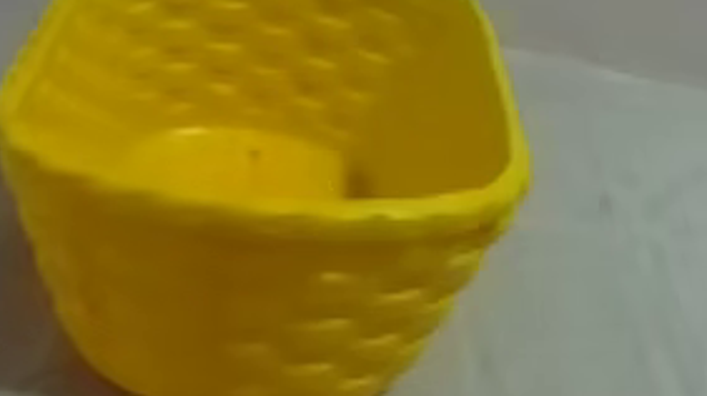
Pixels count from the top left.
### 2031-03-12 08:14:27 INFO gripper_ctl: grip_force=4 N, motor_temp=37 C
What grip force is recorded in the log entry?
The recorded grip force is 4 N.

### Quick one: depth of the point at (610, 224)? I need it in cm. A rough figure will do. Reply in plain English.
Close to 53 centimetres.

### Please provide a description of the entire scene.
A yellow, open-topped container with rounded corners and a raised woven-style texture is seen from above at an angle. It rests on a plain whitish-grey surface, and its interior appears largely empty. The image is somewhat blurry.

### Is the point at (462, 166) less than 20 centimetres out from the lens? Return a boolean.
False

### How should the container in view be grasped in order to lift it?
It should be gripped firmly by its upper rim and kept upright as it is raised.

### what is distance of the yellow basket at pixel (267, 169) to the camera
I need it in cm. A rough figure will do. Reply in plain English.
Looks like 51 centimetres.

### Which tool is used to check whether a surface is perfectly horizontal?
A spirit level.

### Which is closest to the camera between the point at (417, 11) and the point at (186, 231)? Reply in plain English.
The point at (186, 231) is in front.

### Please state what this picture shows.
The picture shows a yellow container with a textured, woven-style pattern standing on a pale surface.

